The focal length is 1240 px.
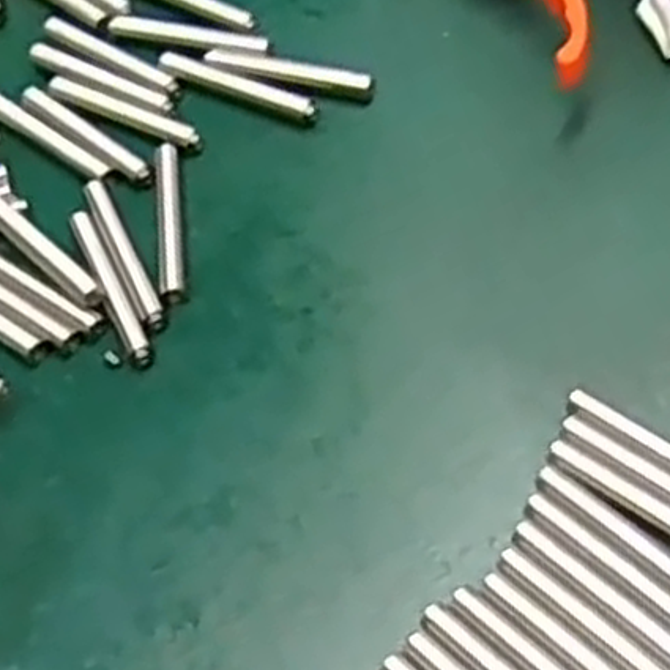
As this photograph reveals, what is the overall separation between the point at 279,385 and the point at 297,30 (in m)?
0.140

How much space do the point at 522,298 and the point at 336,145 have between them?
8.5 cm

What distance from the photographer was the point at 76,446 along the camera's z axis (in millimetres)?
353

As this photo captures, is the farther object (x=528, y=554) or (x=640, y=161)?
(x=640, y=161)

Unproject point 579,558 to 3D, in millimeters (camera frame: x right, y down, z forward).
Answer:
(61, 56, 305)

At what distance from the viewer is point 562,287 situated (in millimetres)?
360

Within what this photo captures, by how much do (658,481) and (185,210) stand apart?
0.556 feet

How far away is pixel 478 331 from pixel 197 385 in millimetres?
81

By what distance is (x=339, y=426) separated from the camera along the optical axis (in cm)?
34.3

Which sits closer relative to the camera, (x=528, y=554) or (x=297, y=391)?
(x=528, y=554)

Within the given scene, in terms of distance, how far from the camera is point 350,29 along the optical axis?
0.427 metres

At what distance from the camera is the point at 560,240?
14.55 inches

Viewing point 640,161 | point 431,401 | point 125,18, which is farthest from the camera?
point 125,18

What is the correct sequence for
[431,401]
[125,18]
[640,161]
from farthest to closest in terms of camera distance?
1. [125,18]
2. [640,161]
3. [431,401]

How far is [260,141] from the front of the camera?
405 mm

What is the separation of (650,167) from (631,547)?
13.2cm

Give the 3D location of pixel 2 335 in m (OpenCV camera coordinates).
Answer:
(-0.096, 0.000, 0.369)

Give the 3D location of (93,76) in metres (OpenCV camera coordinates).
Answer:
(-0.080, -0.086, 0.424)

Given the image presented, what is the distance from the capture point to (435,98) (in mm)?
408

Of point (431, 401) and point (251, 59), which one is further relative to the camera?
point (251, 59)

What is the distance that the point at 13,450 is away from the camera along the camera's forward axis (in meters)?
0.354

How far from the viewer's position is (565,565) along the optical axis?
30.5 cm
